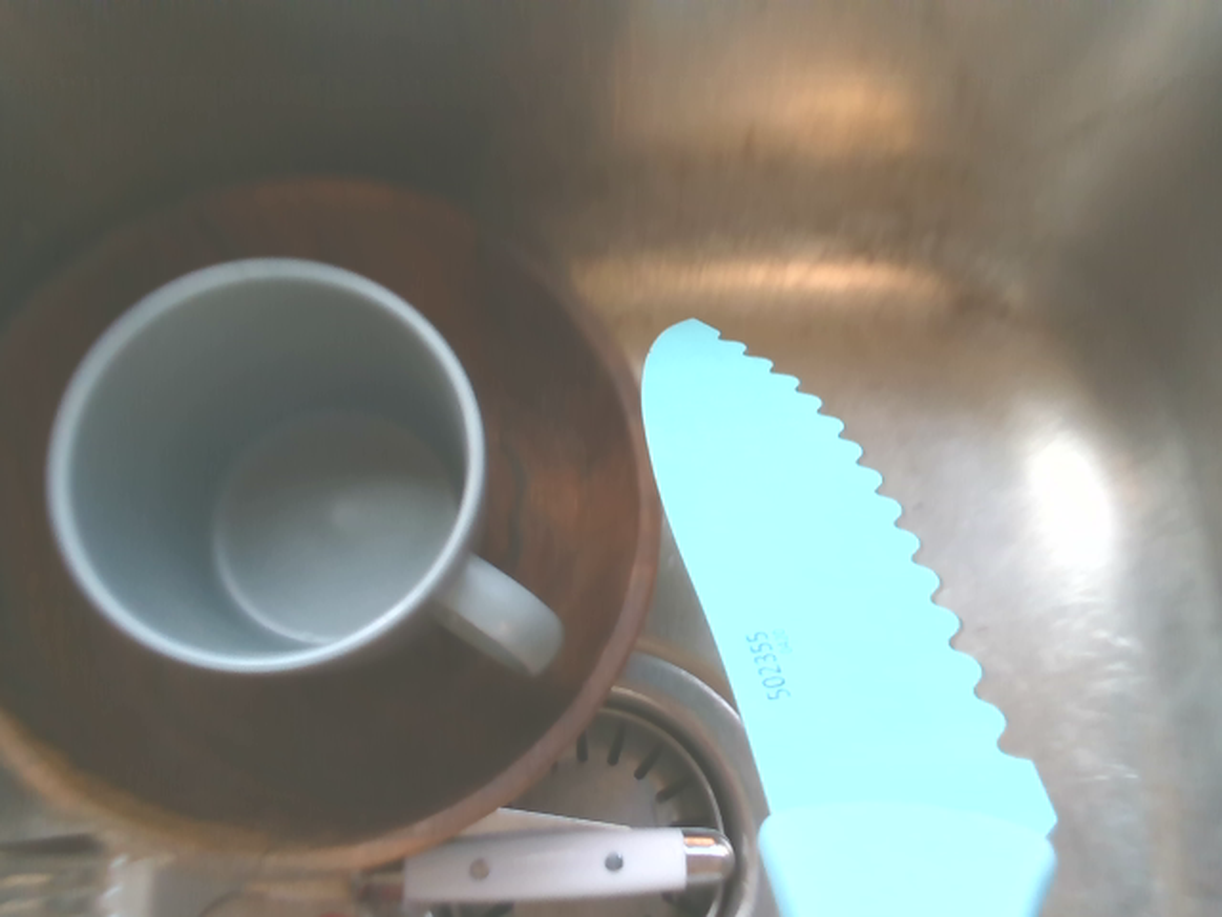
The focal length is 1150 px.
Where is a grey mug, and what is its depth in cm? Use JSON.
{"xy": [266, 469], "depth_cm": 31.9}
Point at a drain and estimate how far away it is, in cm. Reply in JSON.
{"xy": [650, 765], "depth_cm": 32.9}
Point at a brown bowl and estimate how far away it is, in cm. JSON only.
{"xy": [573, 480], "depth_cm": 32.6}
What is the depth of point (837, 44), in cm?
30.2
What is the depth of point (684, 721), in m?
0.33
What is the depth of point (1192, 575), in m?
0.33
